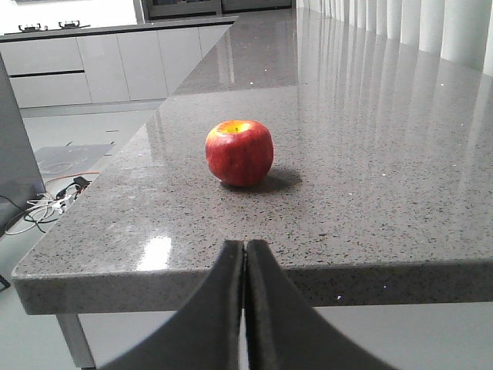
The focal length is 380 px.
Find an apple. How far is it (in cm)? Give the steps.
Location: (239, 144)
Opposite edges: (206, 153), (273, 153)
Apparent span = 273 - 206 = 67 px
True span ≈ 6.9 cm
Depth = focal length * true span / apparent span = 380 * 6.9 / 67 = 39.1 cm
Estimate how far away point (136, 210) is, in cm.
38.3
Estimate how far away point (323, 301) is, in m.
0.292
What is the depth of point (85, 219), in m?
0.375
